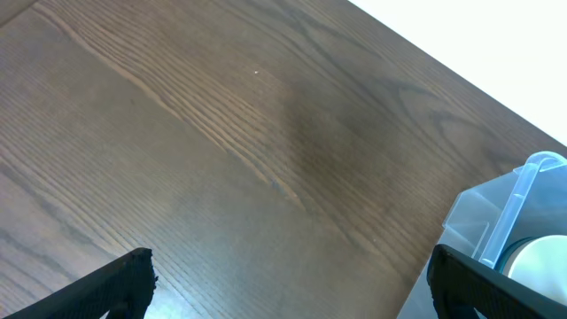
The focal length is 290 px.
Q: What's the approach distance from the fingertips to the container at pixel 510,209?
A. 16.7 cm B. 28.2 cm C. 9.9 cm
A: A
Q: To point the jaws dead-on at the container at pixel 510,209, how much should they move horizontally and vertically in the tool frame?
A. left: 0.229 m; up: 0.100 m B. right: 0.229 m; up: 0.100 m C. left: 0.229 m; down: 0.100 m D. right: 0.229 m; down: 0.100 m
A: D
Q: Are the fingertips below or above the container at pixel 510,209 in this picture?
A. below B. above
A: A
